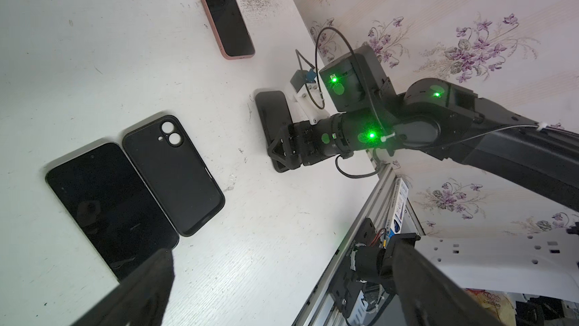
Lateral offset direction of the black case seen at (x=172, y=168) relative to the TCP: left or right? left
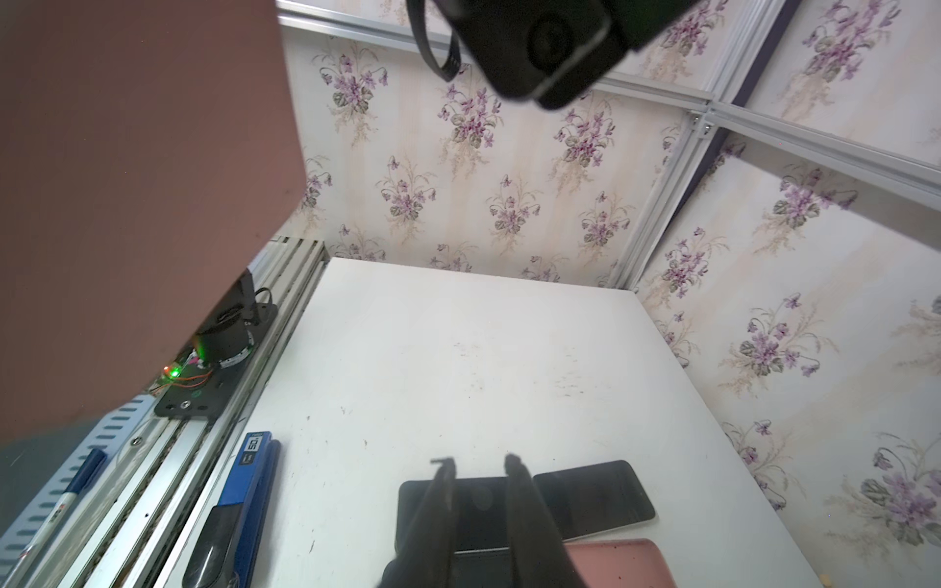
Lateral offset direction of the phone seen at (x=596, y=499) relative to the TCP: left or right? right
